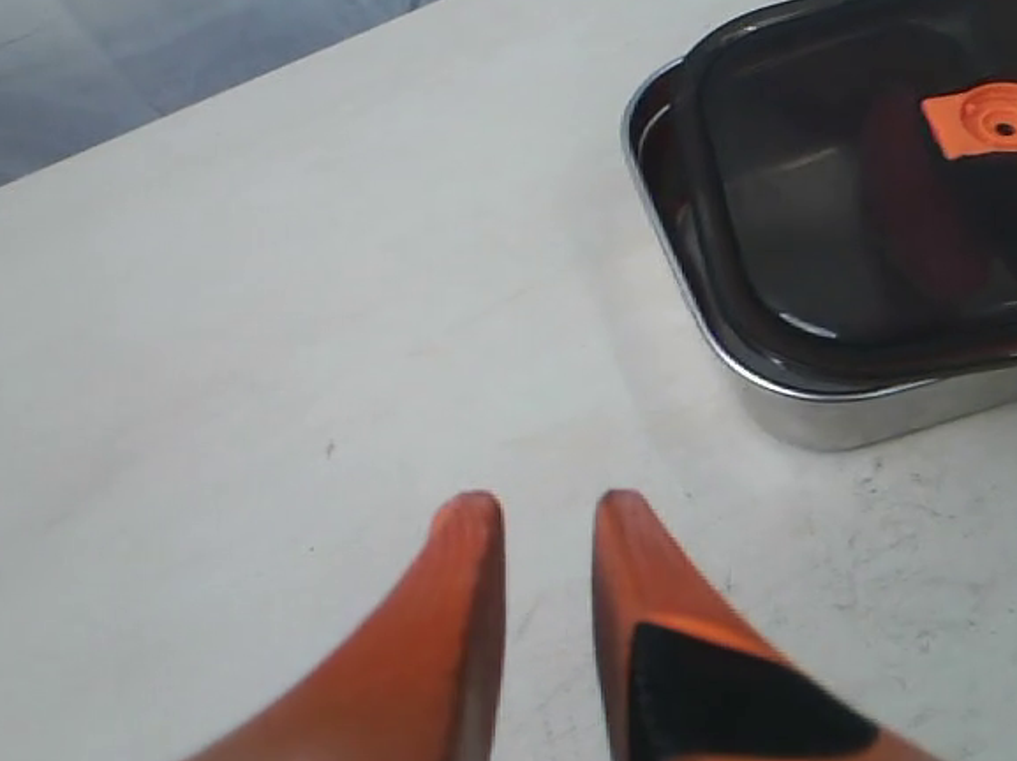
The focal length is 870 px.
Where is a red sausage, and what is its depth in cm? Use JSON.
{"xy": [913, 191], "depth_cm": 25.2}
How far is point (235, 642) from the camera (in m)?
0.303
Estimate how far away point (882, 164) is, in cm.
26.1
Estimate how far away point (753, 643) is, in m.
0.080
